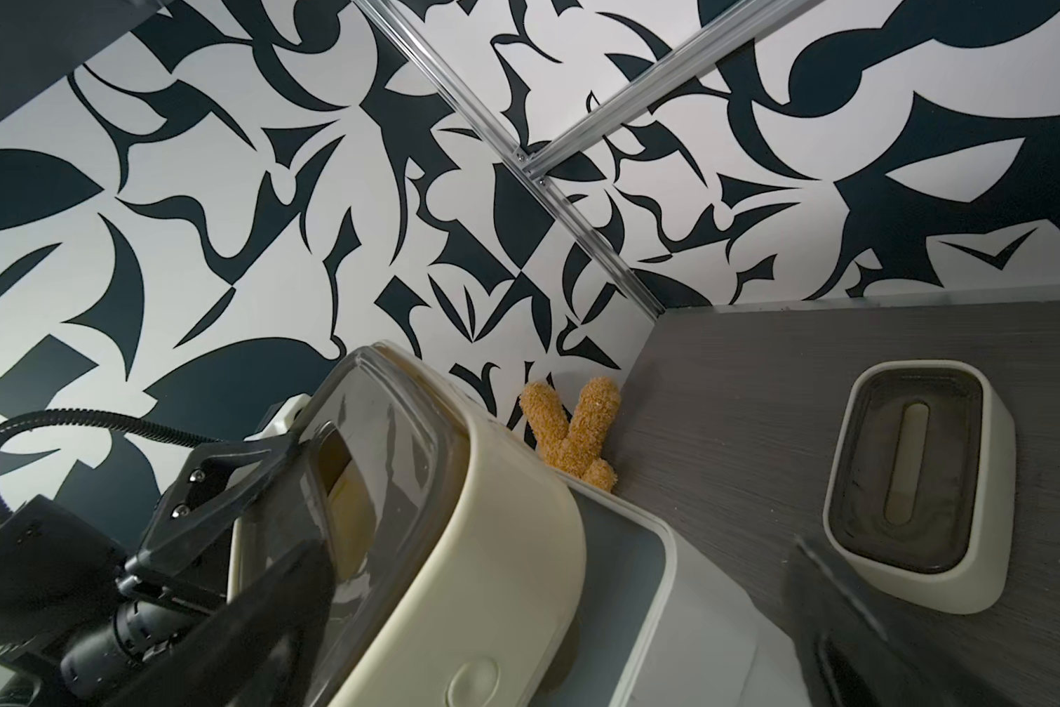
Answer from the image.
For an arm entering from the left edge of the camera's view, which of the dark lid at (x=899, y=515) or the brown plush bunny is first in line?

the brown plush bunny

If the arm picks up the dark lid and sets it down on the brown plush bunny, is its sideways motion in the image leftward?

yes

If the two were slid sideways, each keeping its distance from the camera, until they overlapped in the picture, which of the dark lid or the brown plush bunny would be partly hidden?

the brown plush bunny

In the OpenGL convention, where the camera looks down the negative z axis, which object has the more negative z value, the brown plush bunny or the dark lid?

the brown plush bunny

